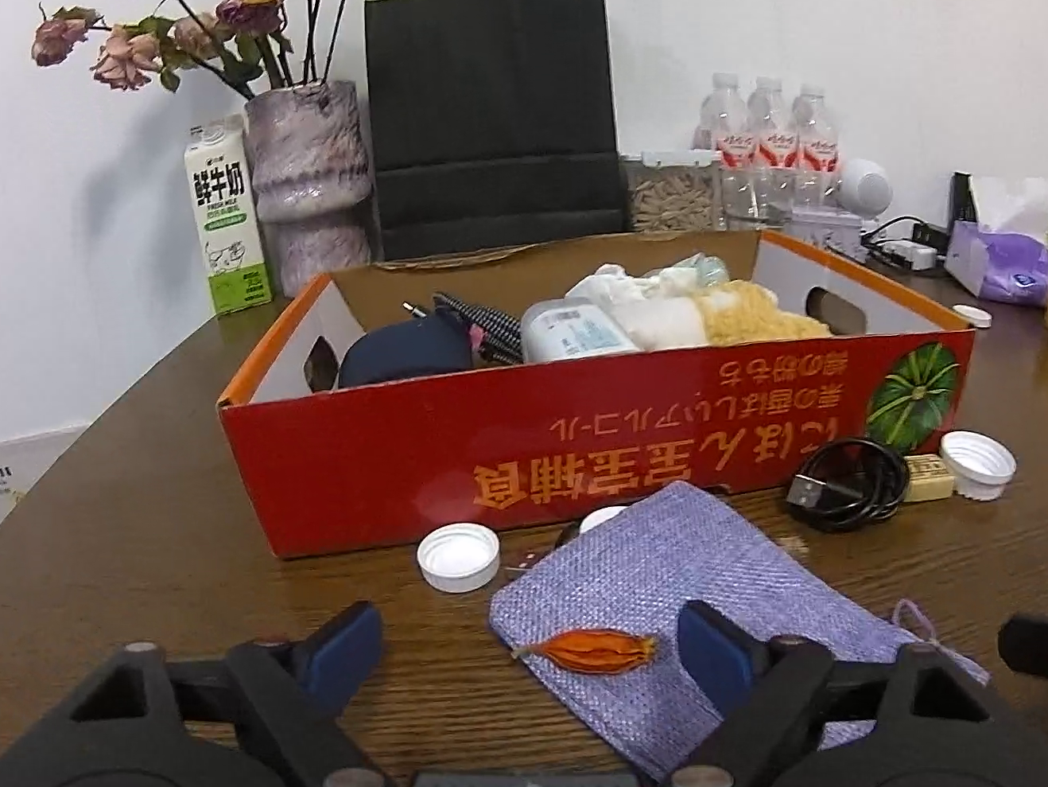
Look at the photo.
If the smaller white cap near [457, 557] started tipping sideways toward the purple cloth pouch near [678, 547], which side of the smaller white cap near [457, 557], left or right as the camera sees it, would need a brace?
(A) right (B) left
A
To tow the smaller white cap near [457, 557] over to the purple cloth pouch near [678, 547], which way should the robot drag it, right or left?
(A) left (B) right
B
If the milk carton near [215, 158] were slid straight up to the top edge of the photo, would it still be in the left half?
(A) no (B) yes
B
